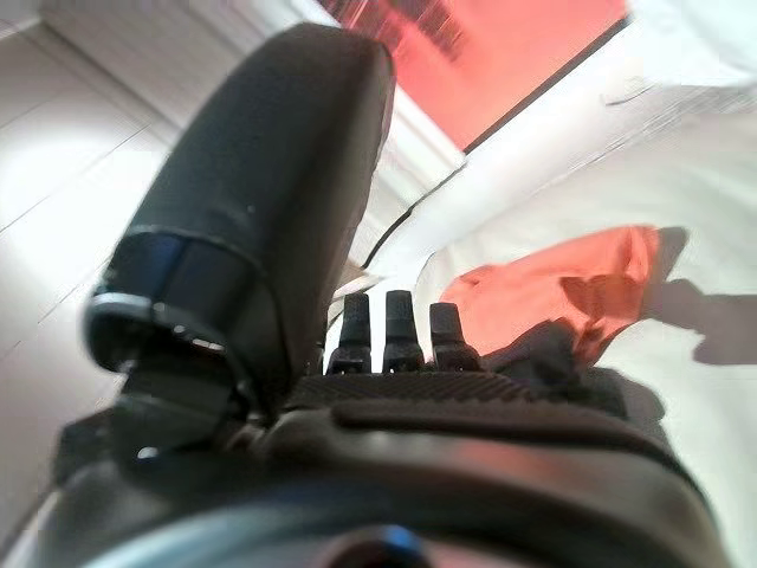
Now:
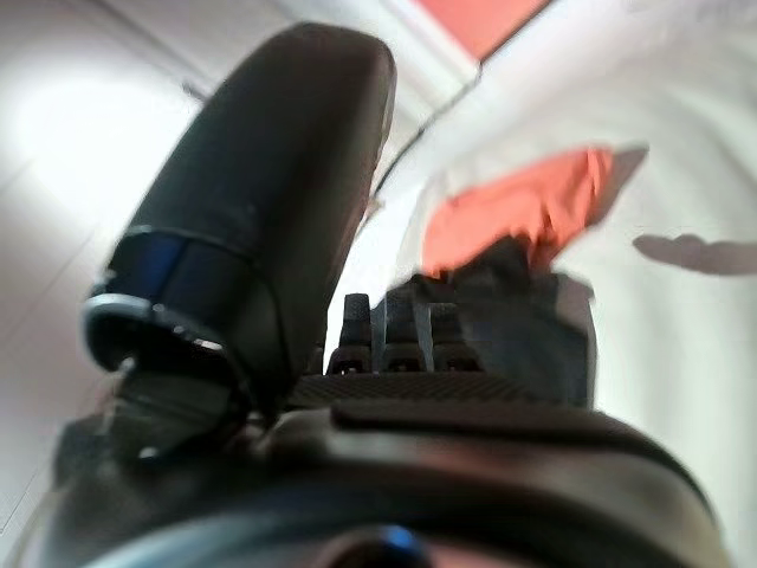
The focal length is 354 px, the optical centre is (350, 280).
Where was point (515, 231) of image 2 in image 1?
[554, 317]
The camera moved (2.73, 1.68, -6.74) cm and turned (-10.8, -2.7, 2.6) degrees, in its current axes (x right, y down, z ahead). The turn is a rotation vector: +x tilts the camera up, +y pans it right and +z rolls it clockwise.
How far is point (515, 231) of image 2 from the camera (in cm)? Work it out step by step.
Match in image 1: (554, 317)
Lens distortion: small
Without the rotation = (554, 317) rotated by (10.8, 2.7, -2.6) degrees = (577, 240)
Disparity in x = 577 - 515 = 62 px
Pixels from centre = 577 - 350 = 227 px
Depth = (focal length × move right - pixels from centre × move ahead) / disparity = (354 × 2.73 - 227 × (-6.74)) / 62 = (966.42 - (-1529.98)) / 62 = 2496.4 / 62 = 40.3 cm
